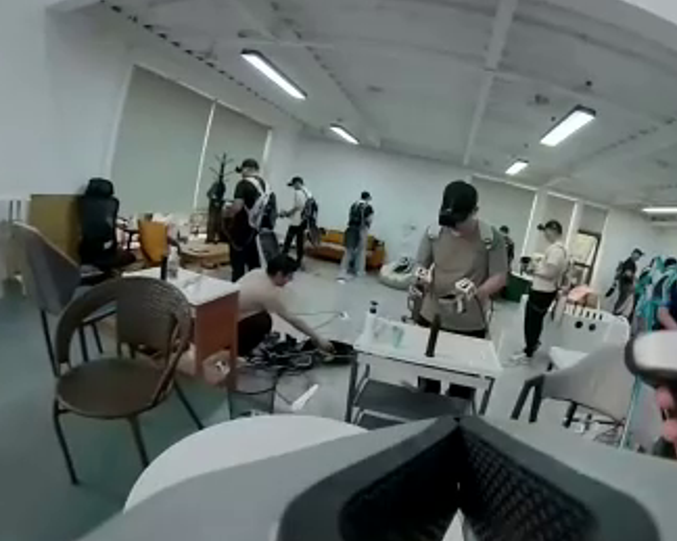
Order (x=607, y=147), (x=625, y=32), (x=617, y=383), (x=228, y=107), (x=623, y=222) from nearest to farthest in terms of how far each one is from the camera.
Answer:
(x=617, y=383), (x=625, y=32), (x=607, y=147), (x=623, y=222), (x=228, y=107)

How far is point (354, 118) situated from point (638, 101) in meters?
4.184

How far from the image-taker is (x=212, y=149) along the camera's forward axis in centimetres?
534.7

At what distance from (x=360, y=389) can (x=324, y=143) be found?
15.809ft

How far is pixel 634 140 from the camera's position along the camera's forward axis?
7.777 ft

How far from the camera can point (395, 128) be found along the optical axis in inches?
195.13

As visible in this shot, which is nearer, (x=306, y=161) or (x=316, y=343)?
(x=316, y=343)

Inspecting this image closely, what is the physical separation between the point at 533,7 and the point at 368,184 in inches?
159.09

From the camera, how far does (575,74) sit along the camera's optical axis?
1.852 meters

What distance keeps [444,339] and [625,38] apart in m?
2.348

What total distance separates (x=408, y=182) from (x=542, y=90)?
2.861 m

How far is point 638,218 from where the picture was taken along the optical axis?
3.250m

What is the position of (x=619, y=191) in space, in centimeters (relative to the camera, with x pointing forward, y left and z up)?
(332.3, -405.5, 123.7)

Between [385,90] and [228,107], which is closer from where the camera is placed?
[385,90]

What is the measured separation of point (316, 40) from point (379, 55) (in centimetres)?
65.6

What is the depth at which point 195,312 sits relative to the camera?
1810 mm

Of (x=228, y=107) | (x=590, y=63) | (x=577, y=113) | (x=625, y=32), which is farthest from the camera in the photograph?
(x=228, y=107)

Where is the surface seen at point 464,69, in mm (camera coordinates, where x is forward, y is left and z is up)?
(2610, -1105, 2012)

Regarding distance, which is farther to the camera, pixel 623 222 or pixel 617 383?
pixel 623 222

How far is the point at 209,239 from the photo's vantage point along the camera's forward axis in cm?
528.0

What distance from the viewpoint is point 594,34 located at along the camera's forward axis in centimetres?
131.7

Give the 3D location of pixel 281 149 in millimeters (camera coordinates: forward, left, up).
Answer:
(5880, 1132, 2196)

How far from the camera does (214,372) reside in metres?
2.164
